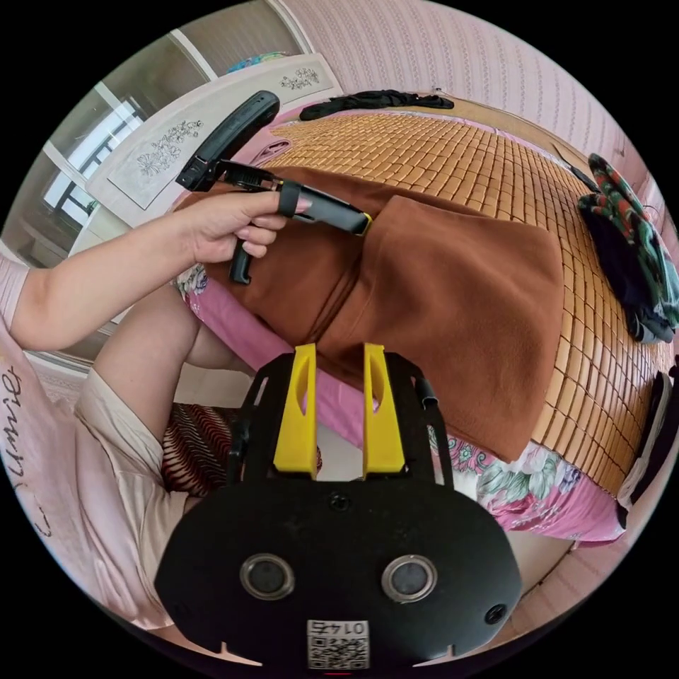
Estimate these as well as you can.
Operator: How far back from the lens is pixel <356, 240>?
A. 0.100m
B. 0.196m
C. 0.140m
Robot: B.
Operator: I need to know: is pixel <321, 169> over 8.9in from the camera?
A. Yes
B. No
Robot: A.
